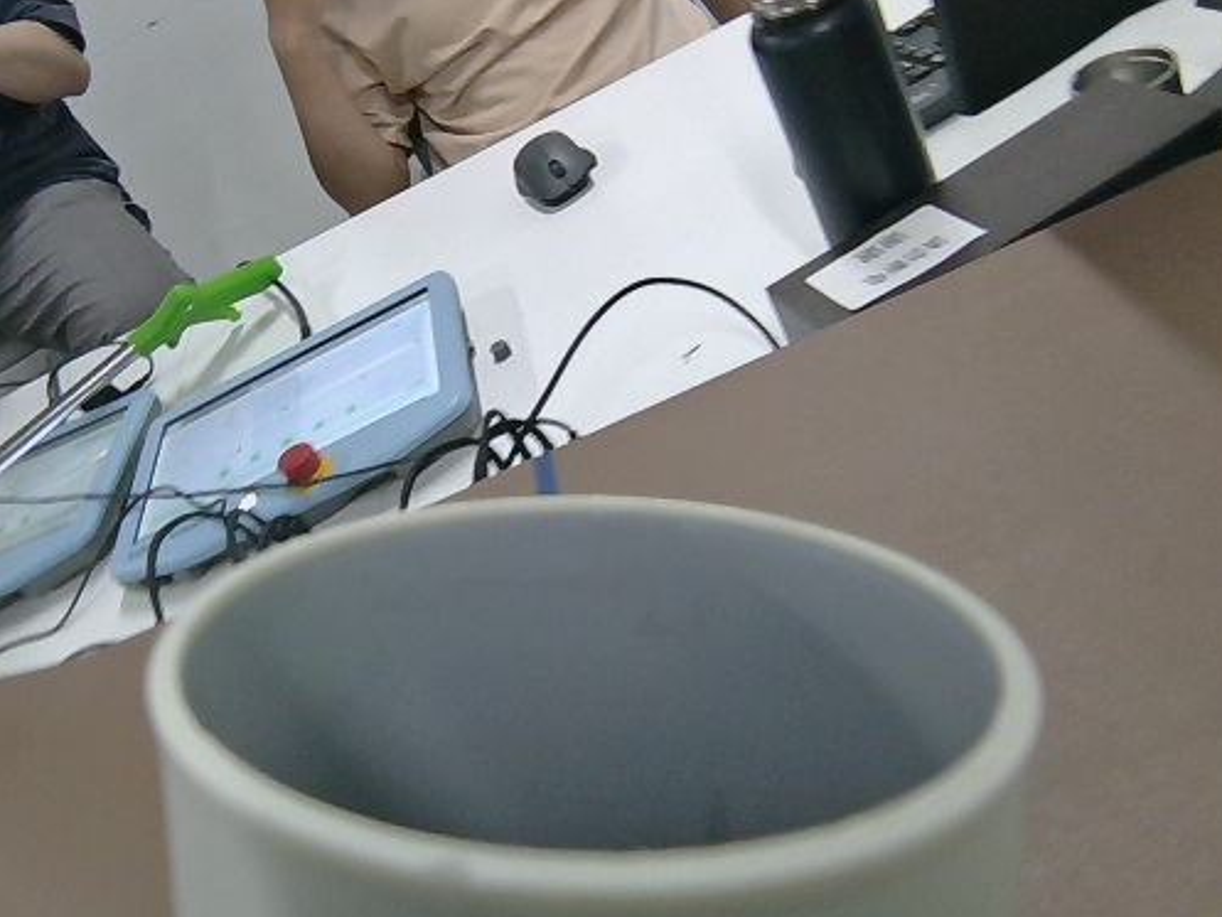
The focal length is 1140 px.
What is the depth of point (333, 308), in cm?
104.0
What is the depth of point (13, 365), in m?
1.432
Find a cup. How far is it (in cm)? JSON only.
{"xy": [549, 728], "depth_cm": 15.0}
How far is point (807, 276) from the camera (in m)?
0.625
